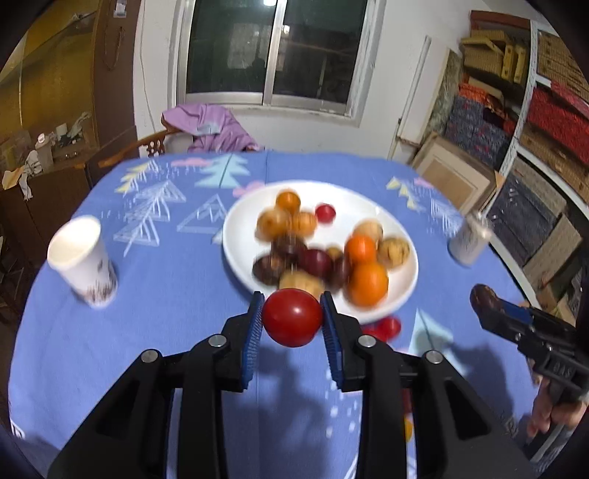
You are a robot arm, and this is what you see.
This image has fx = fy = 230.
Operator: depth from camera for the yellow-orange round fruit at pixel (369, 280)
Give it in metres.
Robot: Roughly 0.213 metres from the viewpoint.
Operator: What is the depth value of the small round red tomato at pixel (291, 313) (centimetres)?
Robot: It's roughly 10.0 centimetres from the lens.
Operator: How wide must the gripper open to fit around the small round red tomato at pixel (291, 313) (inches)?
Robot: About 1.1 inches.
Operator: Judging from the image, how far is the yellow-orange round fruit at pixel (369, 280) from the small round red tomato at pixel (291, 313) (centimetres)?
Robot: My estimate is 13.6 centimetres.
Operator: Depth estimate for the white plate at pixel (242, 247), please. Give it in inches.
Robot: 10.7 inches from the camera.
